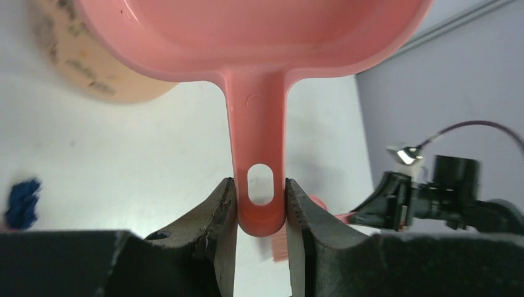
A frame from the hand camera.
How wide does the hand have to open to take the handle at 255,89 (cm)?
2.4 cm.
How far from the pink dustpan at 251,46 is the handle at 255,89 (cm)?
2.1 cm.
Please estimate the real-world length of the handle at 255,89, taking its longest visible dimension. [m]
0.079 m.
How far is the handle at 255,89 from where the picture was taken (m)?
0.112 m.
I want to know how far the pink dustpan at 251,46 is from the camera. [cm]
11.8 cm.
